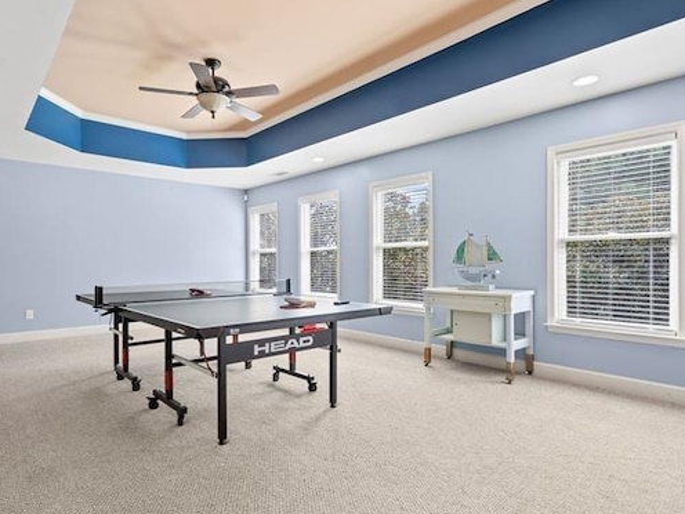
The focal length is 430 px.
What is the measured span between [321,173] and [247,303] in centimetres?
356

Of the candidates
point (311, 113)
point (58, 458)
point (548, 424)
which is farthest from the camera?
point (311, 113)

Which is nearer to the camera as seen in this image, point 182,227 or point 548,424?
point 548,424

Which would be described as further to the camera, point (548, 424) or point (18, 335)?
point (18, 335)

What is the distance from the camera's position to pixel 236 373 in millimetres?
4110

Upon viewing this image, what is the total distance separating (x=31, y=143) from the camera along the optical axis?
15.5 feet

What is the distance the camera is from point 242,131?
20.3 feet

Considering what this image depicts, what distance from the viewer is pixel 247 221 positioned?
7980mm

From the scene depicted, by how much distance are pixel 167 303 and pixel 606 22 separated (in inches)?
142

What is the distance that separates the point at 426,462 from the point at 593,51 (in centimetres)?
281

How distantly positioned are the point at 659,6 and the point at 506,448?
2.75 m

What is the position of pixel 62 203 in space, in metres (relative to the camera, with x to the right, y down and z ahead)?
(-3.99, -0.76, 5.87)

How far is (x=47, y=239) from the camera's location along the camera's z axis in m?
5.71

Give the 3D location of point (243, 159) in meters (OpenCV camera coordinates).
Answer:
(-1.46, -1.42, 6.24)

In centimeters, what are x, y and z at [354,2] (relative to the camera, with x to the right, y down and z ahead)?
(7, -184, 317)

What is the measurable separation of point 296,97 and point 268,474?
4199 mm

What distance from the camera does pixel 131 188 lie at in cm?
656

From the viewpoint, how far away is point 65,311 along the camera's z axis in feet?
19.1

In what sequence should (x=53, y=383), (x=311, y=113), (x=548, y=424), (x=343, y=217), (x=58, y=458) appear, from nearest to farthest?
(x=58, y=458) < (x=548, y=424) < (x=53, y=383) < (x=311, y=113) < (x=343, y=217)

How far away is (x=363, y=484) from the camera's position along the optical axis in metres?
2.11

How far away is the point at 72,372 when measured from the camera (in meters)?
4.03

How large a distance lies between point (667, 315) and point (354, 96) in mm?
3389
